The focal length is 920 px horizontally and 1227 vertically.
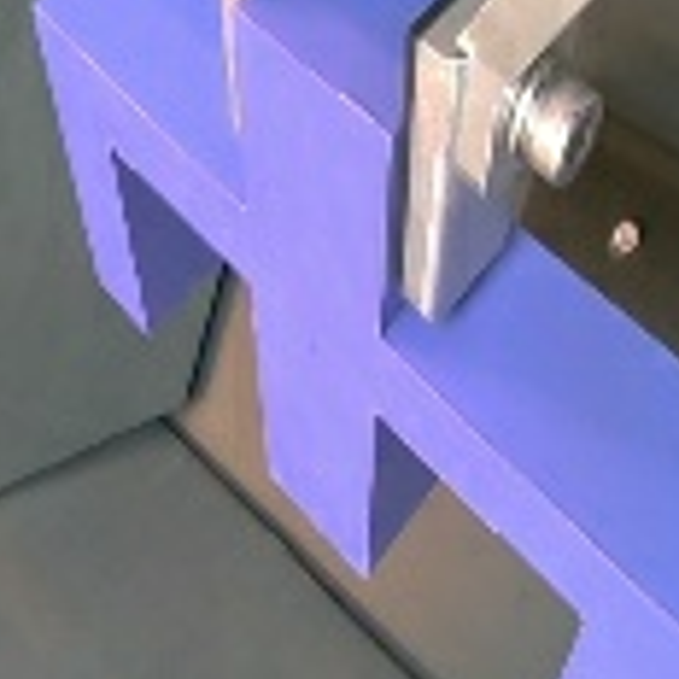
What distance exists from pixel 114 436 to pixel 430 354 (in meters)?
0.432

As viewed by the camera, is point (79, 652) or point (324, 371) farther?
point (79, 652)

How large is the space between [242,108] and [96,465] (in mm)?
427

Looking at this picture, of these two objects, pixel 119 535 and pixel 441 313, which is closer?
pixel 441 313

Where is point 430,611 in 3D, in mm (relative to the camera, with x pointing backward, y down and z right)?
(-470, 105, 46)

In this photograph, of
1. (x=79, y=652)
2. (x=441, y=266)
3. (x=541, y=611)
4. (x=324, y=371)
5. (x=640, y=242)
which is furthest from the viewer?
(x=79, y=652)

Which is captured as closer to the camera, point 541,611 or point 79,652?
point 541,611

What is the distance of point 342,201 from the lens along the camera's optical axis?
13.5 cm

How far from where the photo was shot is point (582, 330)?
0.142 metres

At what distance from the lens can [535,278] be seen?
0.148m

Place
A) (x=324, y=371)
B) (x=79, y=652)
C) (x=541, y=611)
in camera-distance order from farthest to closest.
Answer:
1. (x=79, y=652)
2. (x=541, y=611)
3. (x=324, y=371)

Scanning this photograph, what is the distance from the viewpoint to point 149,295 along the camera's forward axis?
0.706 feet

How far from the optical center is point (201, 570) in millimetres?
506

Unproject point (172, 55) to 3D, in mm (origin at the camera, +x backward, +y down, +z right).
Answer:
(-172, -40, -31)

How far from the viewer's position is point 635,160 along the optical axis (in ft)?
1.295

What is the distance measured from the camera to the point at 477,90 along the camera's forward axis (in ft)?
0.358

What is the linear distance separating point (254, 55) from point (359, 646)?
14.88 inches

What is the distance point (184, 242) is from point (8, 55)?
28.8 centimetres

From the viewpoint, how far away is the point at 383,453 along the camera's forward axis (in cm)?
17.0

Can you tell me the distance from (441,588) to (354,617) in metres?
0.055

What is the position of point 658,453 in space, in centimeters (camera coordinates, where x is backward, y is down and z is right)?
(-13.2, 1.2, 4.6)

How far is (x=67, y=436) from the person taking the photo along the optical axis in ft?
1.744

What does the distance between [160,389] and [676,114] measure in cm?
29.8
